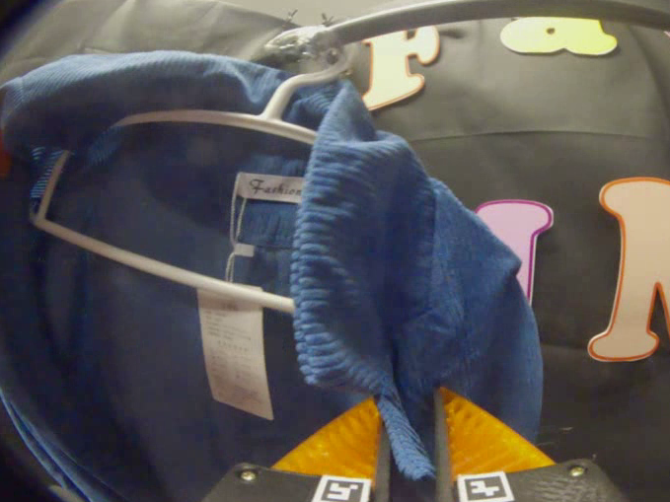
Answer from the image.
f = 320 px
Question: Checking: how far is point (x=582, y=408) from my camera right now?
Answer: 0.325 metres, roughly.

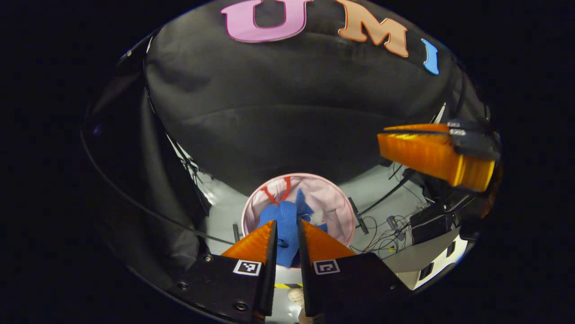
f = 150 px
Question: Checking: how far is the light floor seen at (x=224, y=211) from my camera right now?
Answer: 0.801 metres, roughly.

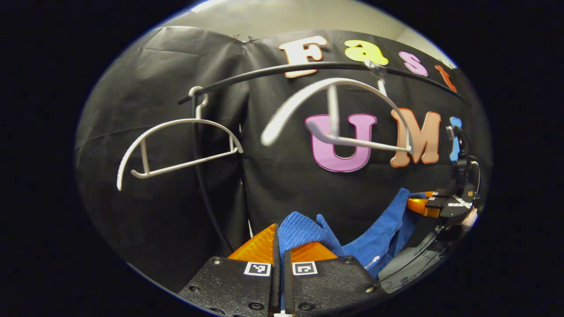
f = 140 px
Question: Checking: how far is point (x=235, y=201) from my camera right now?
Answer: 0.665 metres, roughly.

